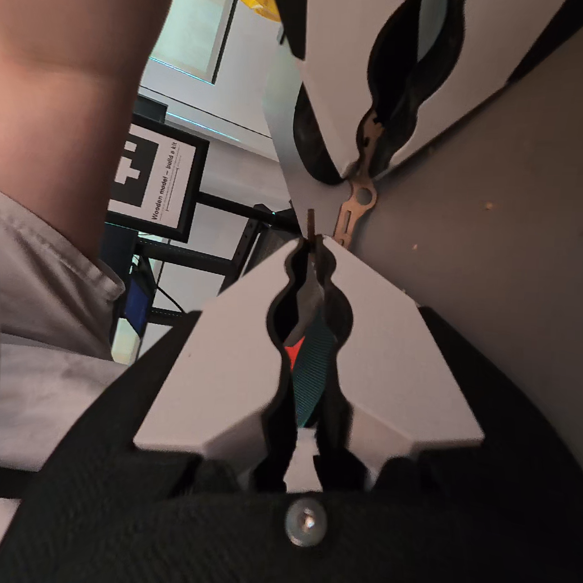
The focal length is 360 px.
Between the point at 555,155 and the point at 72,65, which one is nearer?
the point at 555,155

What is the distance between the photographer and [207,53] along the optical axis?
235.7 cm

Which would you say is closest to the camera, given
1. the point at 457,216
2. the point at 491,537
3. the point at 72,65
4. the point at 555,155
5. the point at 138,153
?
the point at 491,537

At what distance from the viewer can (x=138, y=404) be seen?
0.244 ft

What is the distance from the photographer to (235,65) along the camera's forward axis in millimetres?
2365

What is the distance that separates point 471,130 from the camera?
0.114 metres

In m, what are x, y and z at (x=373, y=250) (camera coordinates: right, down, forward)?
(0.036, -0.019, 0.156)

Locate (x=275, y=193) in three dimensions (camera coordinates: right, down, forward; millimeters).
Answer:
(-114, -743, 2676)

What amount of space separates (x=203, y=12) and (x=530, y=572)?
287.6cm

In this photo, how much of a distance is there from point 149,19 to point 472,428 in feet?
0.867

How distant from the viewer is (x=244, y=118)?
2.569 meters

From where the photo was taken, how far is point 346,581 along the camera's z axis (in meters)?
0.047

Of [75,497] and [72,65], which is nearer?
[75,497]

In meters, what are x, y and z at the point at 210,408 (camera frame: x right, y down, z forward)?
(-0.015, 0.022, 0.073)

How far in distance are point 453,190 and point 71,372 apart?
26.9cm

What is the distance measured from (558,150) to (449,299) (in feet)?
0.159

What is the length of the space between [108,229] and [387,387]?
5.300 feet

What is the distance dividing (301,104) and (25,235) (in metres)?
0.213

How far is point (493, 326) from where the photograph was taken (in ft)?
0.305

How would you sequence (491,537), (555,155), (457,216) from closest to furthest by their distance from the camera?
1. (491,537)
2. (555,155)
3. (457,216)

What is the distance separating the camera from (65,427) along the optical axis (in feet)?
0.809

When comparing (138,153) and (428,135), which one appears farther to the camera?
(138,153)

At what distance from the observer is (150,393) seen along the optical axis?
0.076 metres
